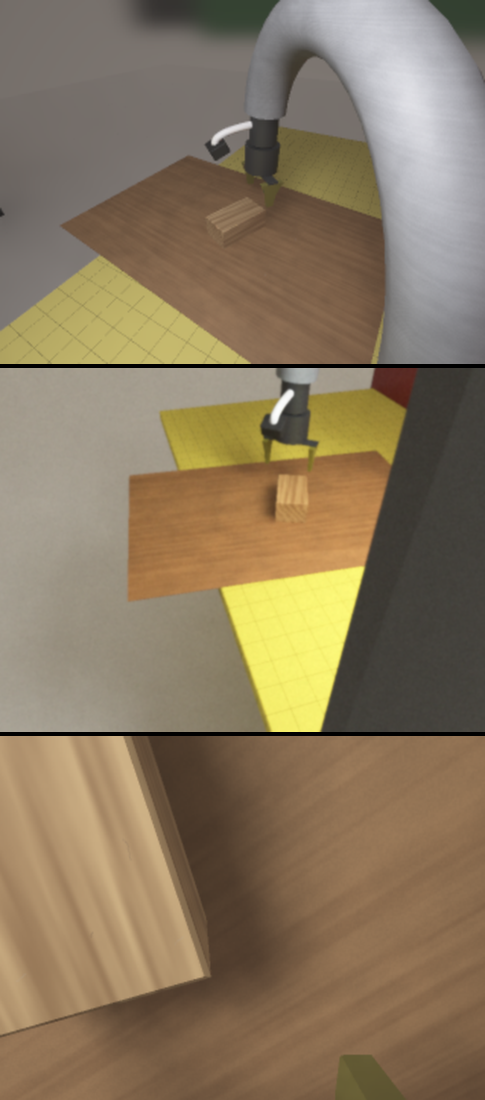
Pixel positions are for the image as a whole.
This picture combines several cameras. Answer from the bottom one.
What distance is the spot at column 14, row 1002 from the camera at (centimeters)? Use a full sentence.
Looking through the camera, the spot at column 14, row 1002 is about 12.7 cm away.
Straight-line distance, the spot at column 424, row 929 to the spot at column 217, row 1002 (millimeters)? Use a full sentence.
In the real scene, the spot at column 424, row 929 and the spot at column 217, row 1002 are separated by 69 mm, point to point.
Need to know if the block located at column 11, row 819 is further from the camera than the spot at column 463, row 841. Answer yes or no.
no
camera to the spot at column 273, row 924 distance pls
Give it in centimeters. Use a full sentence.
The range from the camera to the spot at column 273, row 924 is 17.5 cm.
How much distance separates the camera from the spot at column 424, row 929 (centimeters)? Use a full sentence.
Along the camera's viewing axis, the spot at column 424, row 929 is 18.0 cm out.
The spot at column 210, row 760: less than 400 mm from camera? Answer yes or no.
yes
